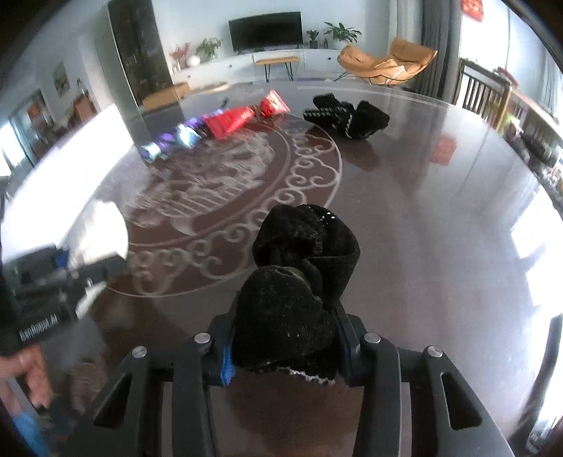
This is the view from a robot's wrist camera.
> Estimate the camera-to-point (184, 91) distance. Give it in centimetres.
about 208.7 centimeters
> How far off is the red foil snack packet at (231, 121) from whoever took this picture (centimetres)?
about 26.5 centimeters
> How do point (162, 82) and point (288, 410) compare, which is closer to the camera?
point (288, 410)
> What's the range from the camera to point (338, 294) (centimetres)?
about 11.0 centimeters
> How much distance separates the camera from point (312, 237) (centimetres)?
about 11.6 centimeters
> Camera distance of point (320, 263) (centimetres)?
about 11.3 centimeters
